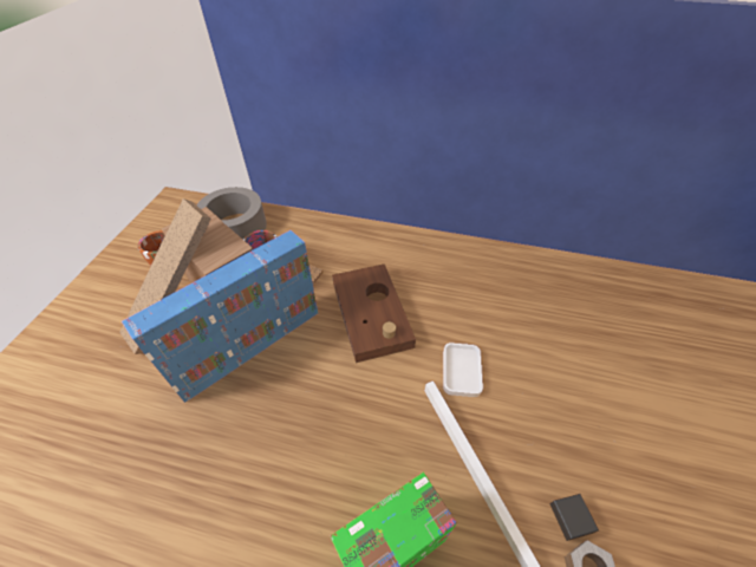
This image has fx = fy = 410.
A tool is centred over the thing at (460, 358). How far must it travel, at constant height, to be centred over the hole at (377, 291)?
164 millimetres.
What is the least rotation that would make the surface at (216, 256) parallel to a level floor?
0°.
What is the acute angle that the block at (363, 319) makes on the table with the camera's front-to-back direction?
16°.
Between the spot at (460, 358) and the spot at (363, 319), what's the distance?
143 millimetres.
